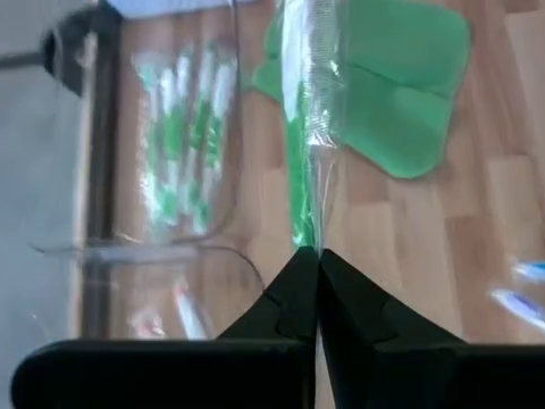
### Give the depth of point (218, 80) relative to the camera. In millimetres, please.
375 millimetres

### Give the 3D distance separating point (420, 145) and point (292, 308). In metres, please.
0.298 metres

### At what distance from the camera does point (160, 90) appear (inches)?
15.3 inches

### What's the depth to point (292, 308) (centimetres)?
6.9 centimetres

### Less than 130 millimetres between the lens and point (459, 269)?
nope

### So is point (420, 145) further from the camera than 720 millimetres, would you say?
nope

